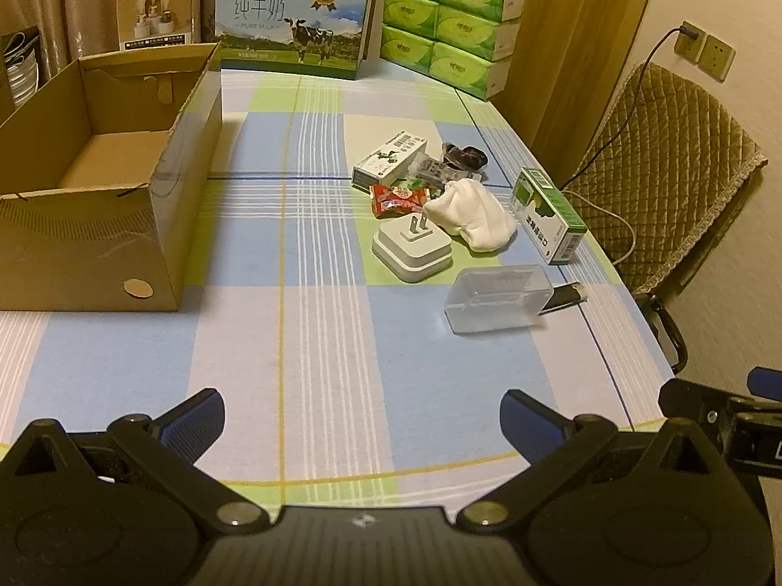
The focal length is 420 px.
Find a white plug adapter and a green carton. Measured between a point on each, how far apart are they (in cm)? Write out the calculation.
White plug adapter: pixel (412, 251), depth: about 38.4 cm
Green carton: pixel (547, 214), depth: about 43.5 cm
Difference across the image: about 16.9 cm
Depth difference = 43.5 - 38.4 = 5.1 cm
Distance = sqrt(difference across the image^2 + depth difference^2) = sqrt(16.9^2 + 5.1^2) = 17.7 cm
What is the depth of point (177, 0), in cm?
53.3
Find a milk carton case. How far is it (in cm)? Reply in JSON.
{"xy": [293, 20], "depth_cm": 62.5}
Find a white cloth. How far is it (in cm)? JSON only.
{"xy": [474, 214], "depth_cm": 42.6}
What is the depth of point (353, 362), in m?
0.33
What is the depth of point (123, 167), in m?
0.46
